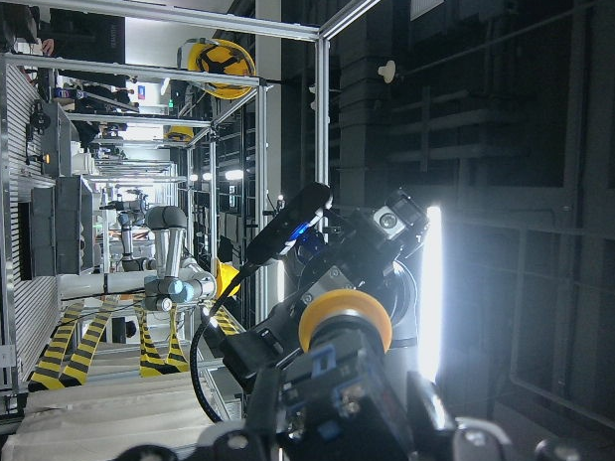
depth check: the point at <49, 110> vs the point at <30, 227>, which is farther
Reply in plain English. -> The point at <49, 110>, by depth.
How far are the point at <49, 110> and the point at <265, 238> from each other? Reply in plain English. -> It's about 2.11 metres.
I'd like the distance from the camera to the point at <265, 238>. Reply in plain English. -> Maybe 0.38 metres.
